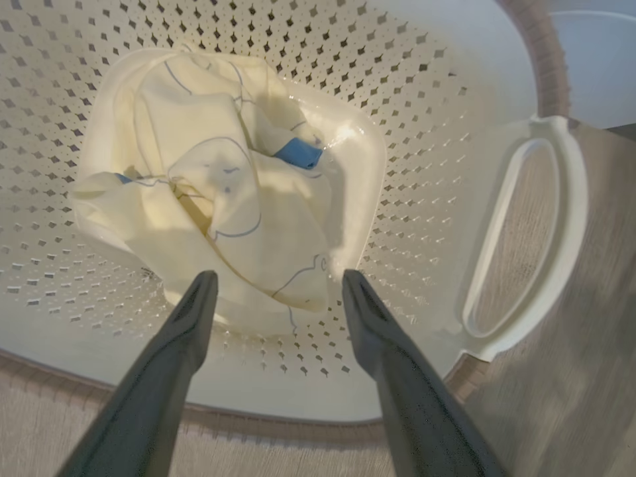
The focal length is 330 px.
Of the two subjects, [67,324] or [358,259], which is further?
[358,259]

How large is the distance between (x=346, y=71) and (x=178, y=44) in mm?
122

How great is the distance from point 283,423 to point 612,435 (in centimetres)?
49.8

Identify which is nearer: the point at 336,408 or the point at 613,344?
the point at 336,408

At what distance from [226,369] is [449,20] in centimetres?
20.9

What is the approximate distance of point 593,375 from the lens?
40.2 cm

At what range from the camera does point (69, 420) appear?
28.2 centimetres

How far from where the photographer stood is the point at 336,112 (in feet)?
0.82

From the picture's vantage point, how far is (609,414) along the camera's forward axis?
418 millimetres

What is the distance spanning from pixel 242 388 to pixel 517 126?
180mm

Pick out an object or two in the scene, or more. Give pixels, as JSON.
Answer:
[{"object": "clothes", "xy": [216, 193]}]

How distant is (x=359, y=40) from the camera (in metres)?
0.19

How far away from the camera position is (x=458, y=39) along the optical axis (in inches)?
6.23

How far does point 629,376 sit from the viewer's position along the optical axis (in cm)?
41.6

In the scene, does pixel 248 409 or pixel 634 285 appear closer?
pixel 248 409

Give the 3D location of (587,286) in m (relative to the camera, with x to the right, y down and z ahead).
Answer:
(0.298, 0.053, 0.382)

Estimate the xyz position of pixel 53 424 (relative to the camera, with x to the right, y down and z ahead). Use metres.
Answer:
(-0.251, 0.180, 0.279)

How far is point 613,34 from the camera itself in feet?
0.56
